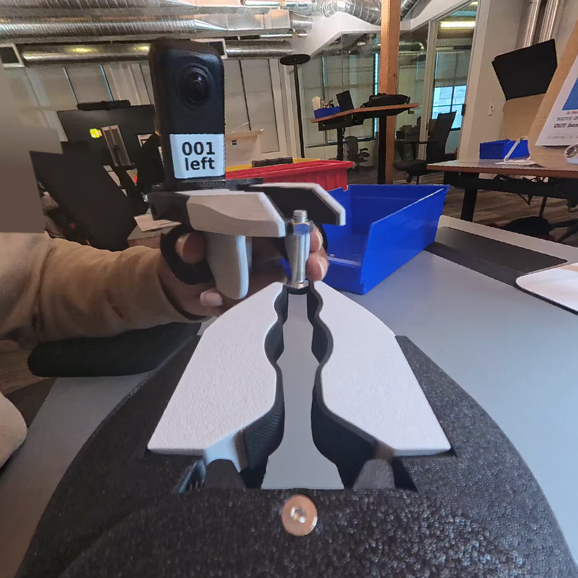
The silver nut near (x=300, y=225) sits 0.118 m from the camera.
Of the silver bolt near (x=298, y=254) and the point at (x=60, y=449), the more distant from the viewpoint is the point at (x=60, y=449).
In the real scene, the silver nut near (x=300, y=225) and the silver bolt near (x=298, y=254) are separated by 0.012 m, point to point.
